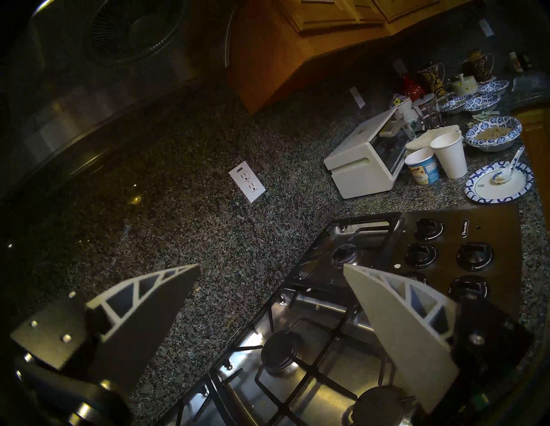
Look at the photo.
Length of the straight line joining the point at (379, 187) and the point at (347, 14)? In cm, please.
about 57.0 cm
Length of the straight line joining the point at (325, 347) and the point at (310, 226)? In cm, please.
about 44.1 cm
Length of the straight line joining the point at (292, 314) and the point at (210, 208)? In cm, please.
about 33.9 cm
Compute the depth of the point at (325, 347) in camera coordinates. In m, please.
about 0.342 m
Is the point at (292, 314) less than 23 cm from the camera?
no
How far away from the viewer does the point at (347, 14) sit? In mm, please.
about 535 mm
